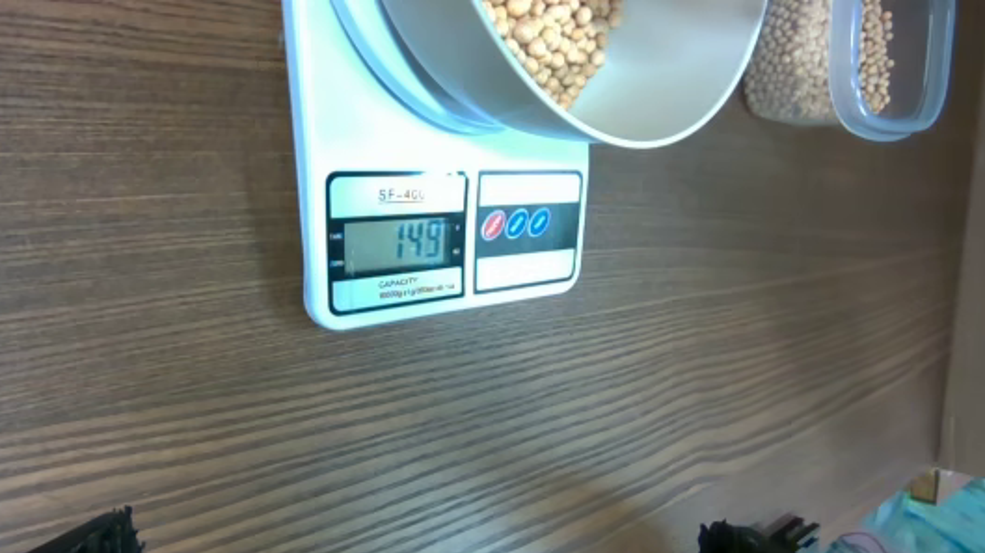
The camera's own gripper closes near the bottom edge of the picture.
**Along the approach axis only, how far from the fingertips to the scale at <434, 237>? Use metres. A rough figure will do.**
0.18

